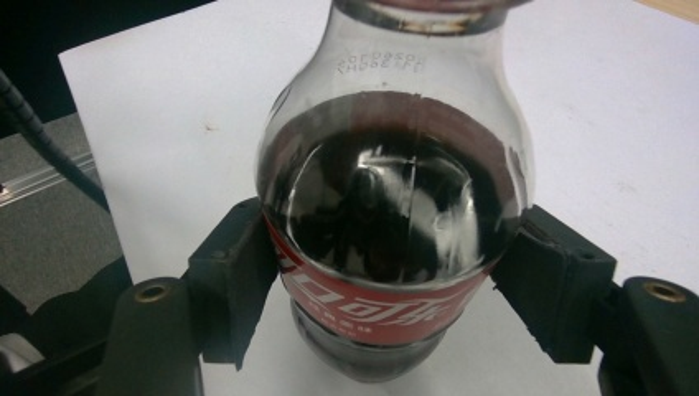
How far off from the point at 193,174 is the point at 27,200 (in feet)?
3.680

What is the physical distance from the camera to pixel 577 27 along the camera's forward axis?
0.327m

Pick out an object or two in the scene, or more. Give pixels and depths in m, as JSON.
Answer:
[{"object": "cola bottle", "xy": [396, 216], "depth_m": 0.066}]

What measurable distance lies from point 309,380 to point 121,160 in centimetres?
21.1

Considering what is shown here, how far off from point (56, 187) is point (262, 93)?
3.553 ft

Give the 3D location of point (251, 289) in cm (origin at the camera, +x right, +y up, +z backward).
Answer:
(-2.2, -2.1, -8.0)

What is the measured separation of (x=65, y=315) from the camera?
0.961 feet

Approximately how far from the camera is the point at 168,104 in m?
0.299

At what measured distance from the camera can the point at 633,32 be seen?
31.7 cm

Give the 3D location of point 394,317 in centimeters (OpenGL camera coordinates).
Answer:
(1.0, -2.5, -7.6)

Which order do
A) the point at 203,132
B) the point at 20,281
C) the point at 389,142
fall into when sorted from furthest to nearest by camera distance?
the point at 20,281 > the point at 203,132 > the point at 389,142

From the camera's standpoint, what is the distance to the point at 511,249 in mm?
91

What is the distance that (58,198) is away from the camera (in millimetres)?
1016

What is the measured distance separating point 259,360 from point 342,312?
0.397 feet

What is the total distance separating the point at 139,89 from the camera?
31.4 cm

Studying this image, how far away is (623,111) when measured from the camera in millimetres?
261

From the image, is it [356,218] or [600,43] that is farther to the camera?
[600,43]

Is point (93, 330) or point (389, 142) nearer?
point (389, 142)
